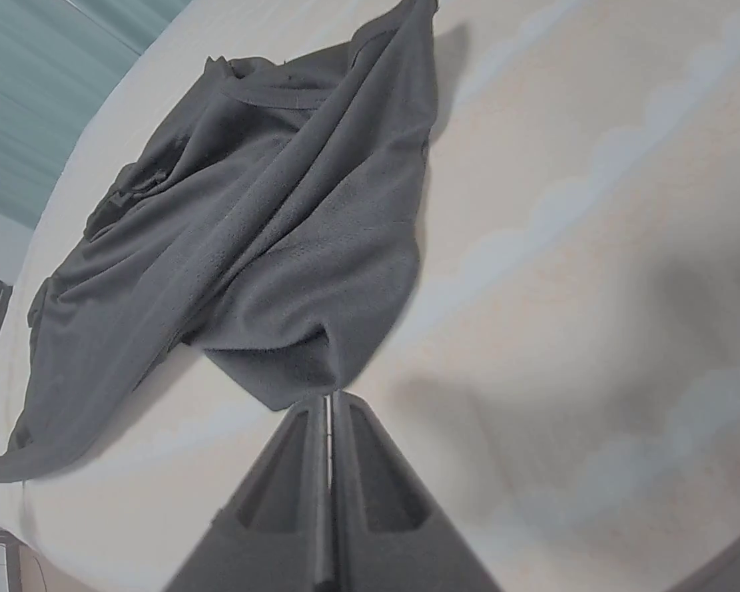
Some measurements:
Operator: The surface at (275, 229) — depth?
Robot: 14.7 centimeters.
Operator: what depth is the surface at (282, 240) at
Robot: 14.9 centimeters.
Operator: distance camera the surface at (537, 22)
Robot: 12.4 centimeters.
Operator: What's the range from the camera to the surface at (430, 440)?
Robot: 11.2 centimeters.
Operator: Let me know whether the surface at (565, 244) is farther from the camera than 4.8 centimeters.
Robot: Yes.
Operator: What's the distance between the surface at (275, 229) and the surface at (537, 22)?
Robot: 16.0 centimeters.
